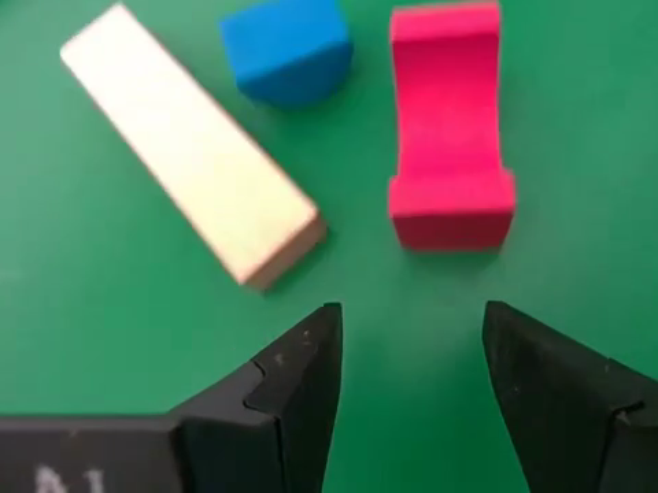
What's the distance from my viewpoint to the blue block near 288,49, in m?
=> 0.144 metres.
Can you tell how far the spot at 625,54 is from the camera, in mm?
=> 140 millimetres.
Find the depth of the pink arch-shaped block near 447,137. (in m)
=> 0.118 metres.
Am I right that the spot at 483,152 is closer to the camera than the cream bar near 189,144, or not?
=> Yes.
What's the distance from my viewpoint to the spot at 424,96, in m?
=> 0.123 metres.
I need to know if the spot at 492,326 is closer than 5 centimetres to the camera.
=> No.
